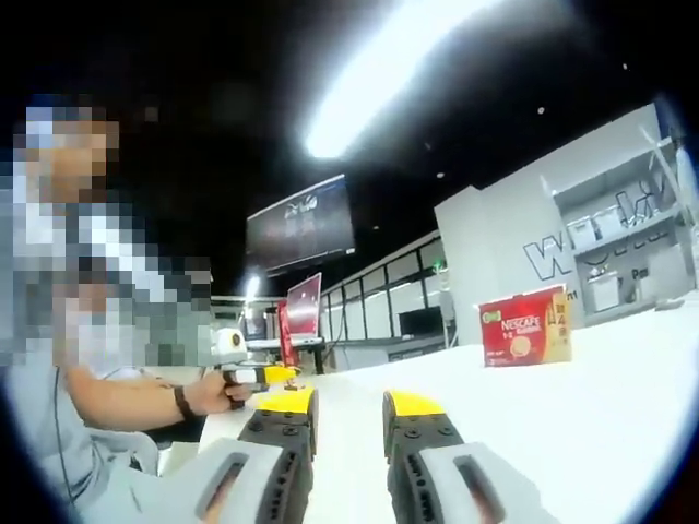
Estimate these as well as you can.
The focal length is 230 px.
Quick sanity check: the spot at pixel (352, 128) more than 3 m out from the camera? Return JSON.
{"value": false}
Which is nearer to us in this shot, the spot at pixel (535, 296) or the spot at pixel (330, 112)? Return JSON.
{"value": "spot at pixel (535, 296)"}
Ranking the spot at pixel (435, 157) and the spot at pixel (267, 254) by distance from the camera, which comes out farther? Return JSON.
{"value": "spot at pixel (435, 157)"}
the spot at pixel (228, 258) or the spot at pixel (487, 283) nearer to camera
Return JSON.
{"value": "spot at pixel (487, 283)"}
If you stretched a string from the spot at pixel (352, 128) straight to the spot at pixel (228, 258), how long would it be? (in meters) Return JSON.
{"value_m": 3.57}
